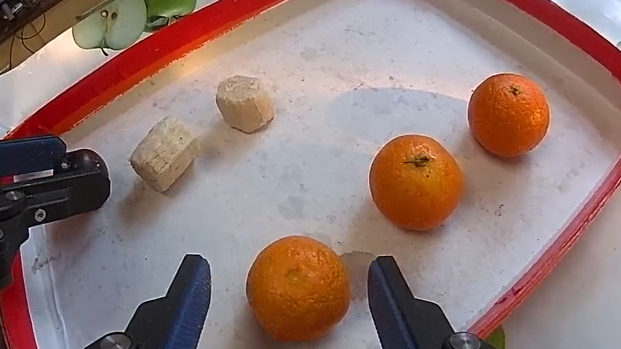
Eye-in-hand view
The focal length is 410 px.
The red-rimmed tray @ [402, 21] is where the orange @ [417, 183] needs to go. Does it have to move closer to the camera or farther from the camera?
farther
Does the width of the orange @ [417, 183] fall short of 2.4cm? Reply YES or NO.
NO
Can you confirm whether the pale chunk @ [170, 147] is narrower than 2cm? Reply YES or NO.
NO
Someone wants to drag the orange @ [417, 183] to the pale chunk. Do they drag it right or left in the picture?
left
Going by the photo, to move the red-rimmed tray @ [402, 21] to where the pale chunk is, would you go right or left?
left
